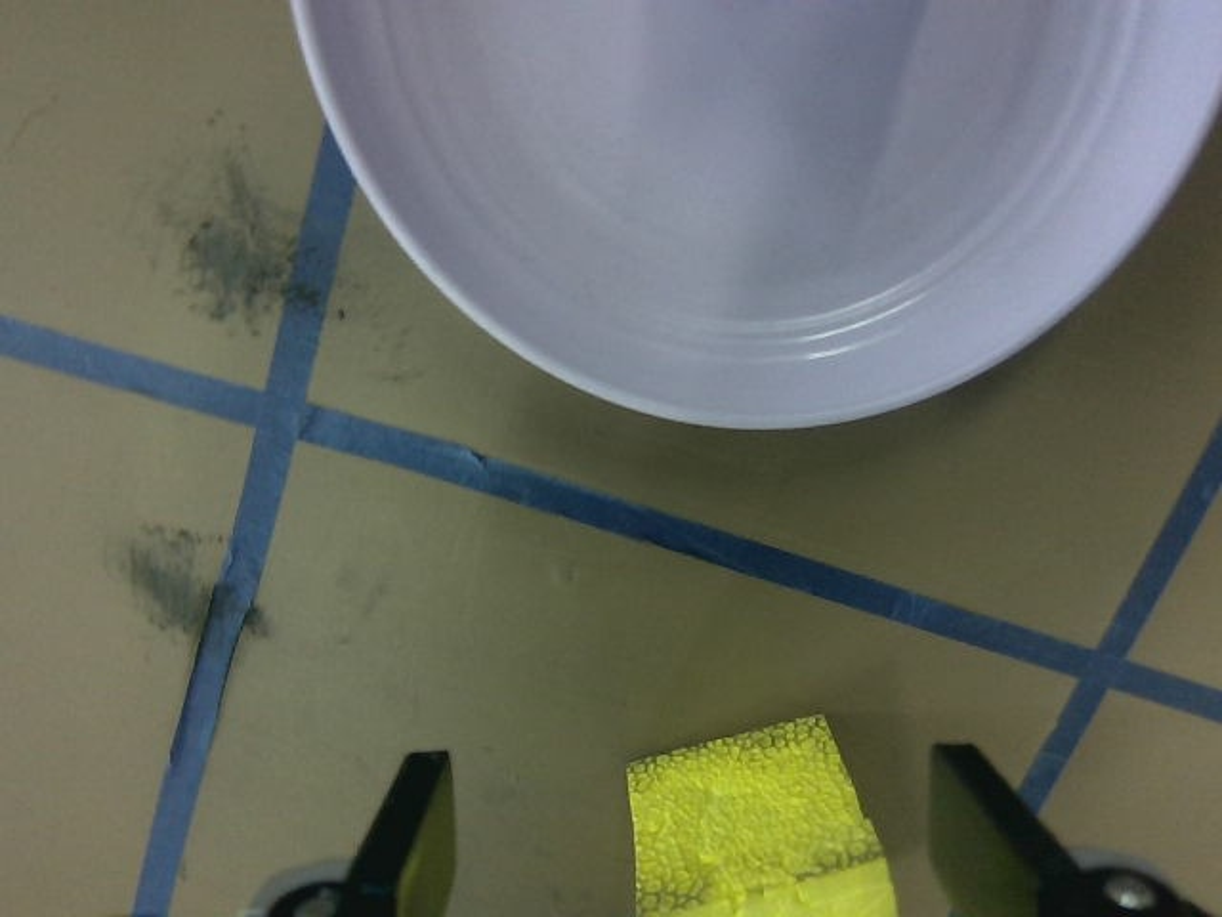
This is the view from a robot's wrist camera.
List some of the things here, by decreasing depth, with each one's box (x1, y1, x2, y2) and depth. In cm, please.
yellow block: [628, 716, 897, 917], 22.2 cm
white plastic bowl: [294, 0, 1222, 428], 21.2 cm

